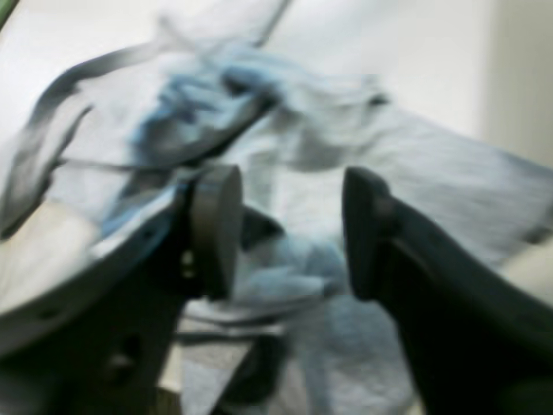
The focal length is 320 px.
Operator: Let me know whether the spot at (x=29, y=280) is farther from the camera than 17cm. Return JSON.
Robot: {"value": true}
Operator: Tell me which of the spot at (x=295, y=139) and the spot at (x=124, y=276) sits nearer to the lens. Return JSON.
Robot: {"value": "spot at (x=124, y=276)"}
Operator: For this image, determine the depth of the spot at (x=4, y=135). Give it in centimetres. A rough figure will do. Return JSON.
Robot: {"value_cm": 43}
